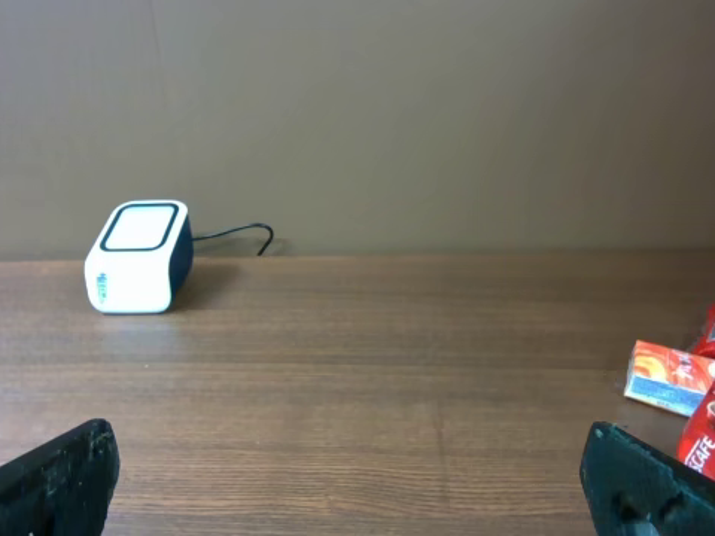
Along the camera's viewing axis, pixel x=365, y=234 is 63.4 cm out.
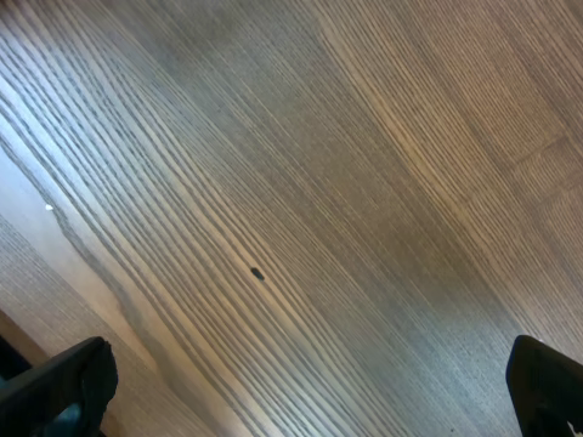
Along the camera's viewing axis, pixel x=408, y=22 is 25.7 cm out.
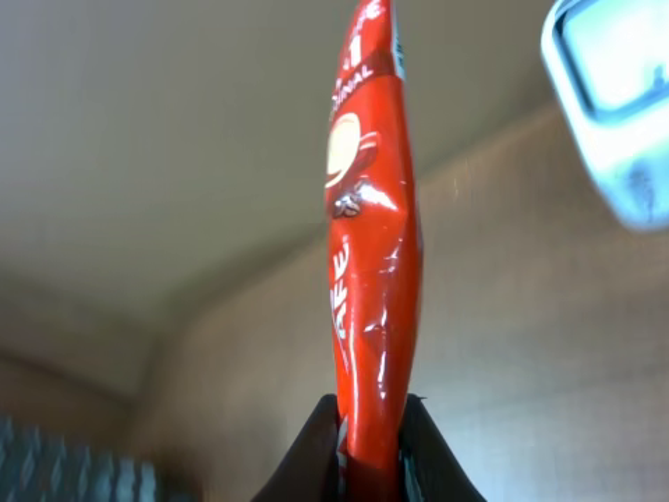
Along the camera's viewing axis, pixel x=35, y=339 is 74.8 cm out.
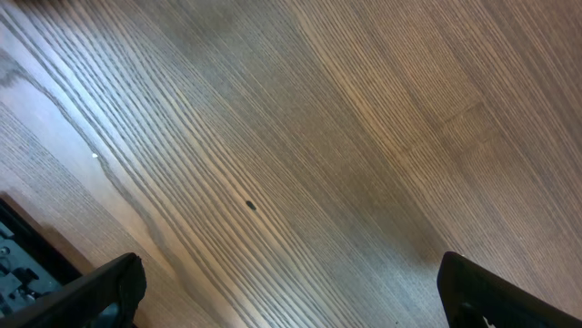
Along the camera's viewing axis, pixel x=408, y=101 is 27.7 cm out.
